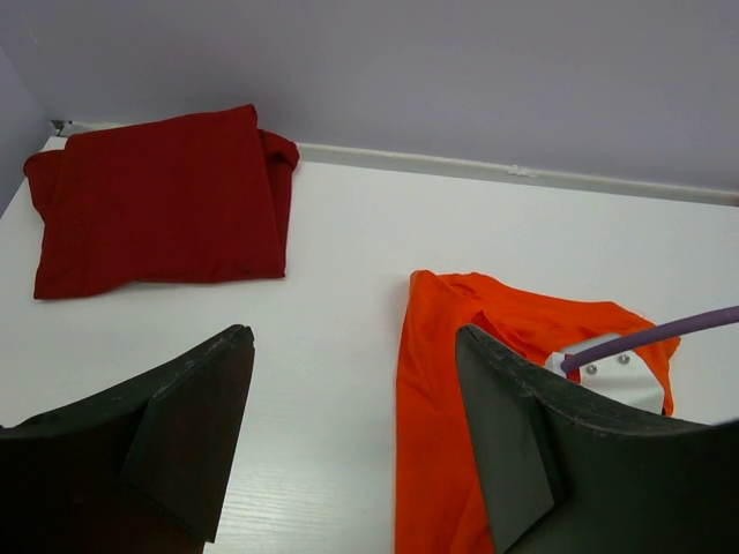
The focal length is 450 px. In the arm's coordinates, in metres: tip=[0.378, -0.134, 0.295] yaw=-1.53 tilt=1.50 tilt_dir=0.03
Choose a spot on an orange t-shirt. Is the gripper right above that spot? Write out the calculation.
Orange t-shirt: at (440, 507)
Going straight down, the gripper lands at: (330, 490)
Gap right in the picture: about 0.092 m
Gap up in the picture: about -0.013 m
Picture right, in the arm's axes = (cos(yaw), sin(yaw)) = (cos(-1.53), sin(-1.53)) = (0.041, -0.999)
Picture up, in the arm's axes = (-sin(yaw), cos(yaw)) = (0.999, 0.041)
Move = gap right * picture right + gap up * picture up = 0.092 * (0.041, -0.999) + (-0.013) * (0.999, 0.041) = (-0.009, -0.092) m
Goal = tip + move = (0.378, -0.134) + (-0.009, -0.092) = (0.369, -0.226) m
Distance to move = sqrt((-0.009)^2 + (-0.092)^2) = 0.092 m
Lined up (within 0.02 m)? 0.092 >= 0.02, so no
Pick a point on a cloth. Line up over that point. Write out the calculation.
Cloth: at (180, 199)
Going straight down, the gripper lands at: (330, 490)
Gap right in the picture: about -0.175 m
Gap up in the picture: about 0.275 m
Picture right, in the arm's axes = (cos(yaw), sin(yaw)) = (cos(-1.53), sin(-1.53)) = (0.041, -0.999)
Picture up, in the arm's axes = (-sin(yaw), cos(yaw)) = (0.999, 0.041)
Move = gap right * picture right + gap up * picture up = -0.175 * (0.041, -0.999) + 0.275 * (0.999, 0.041) = (0.268, 0.186) m
Goal = tip + move = (0.378, -0.134) + (0.268, 0.186) = (0.646, 0.052) m
Distance to move = sqrt(0.268^2 + 0.186^2) = 0.326 m
Lined up already (within 0.02 m)? 0.326 >= 0.02, so no
